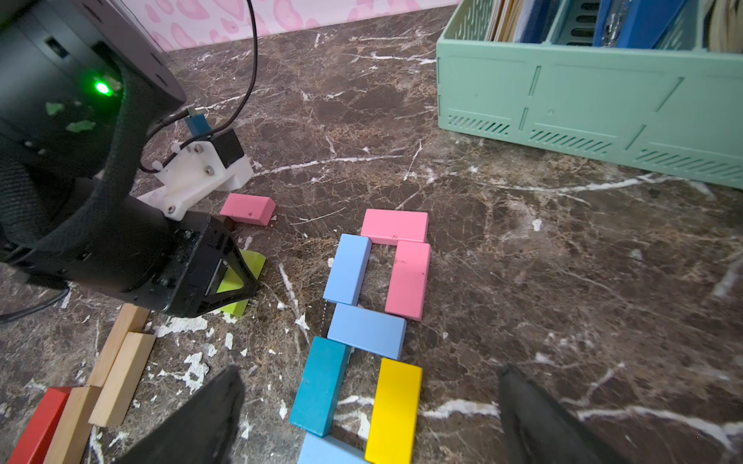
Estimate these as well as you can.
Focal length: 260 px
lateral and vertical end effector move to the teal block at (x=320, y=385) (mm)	39 to the left / 101 down
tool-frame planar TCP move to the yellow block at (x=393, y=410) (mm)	17 to the right / 98 down
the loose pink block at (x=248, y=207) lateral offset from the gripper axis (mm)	141 to the left
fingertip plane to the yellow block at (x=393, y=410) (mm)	49
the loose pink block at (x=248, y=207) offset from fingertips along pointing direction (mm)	218
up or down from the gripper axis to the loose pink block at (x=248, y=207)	down
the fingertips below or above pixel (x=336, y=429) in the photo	above
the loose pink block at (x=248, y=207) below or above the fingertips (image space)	above
